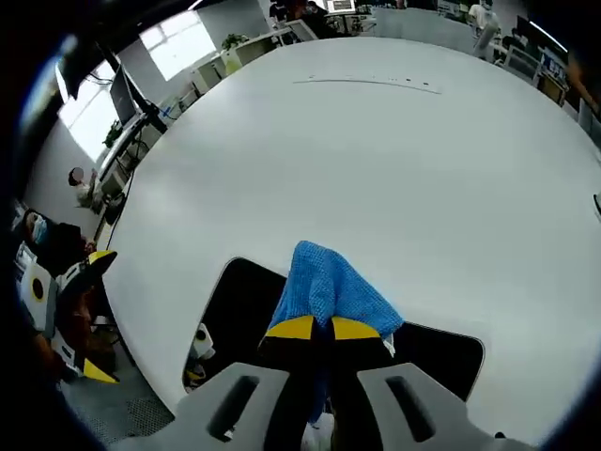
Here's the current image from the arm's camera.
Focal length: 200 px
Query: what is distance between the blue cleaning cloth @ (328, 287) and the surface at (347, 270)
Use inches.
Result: They're about 0.7 in apart.
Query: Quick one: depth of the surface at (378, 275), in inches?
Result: Somewhere near 5.5 in.
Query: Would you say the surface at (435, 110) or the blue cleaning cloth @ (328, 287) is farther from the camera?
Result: Farther: the surface at (435, 110)
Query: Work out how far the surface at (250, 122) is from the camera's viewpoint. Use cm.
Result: Close to 28.9 cm.
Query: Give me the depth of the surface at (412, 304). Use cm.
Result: 12.2 cm from the camera.
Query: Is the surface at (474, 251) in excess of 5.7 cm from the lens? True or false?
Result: true
